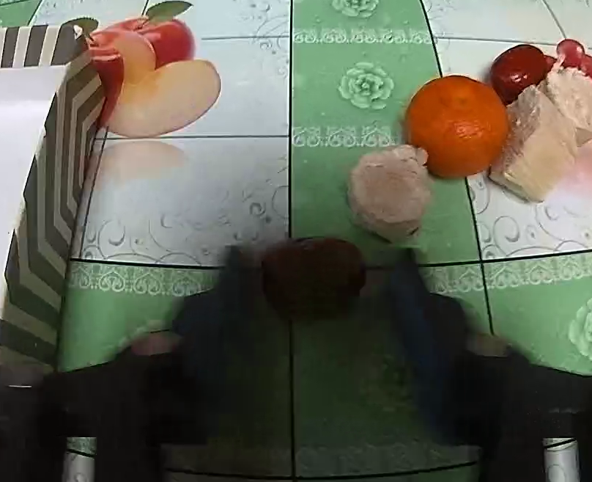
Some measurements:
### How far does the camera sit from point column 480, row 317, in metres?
0.126m

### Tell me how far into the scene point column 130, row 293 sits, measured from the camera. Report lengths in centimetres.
13.2cm

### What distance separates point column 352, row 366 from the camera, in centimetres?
12.3cm

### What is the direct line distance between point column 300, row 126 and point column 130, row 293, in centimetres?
8.0cm

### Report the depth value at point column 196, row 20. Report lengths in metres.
0.175m

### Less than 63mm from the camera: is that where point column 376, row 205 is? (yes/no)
No

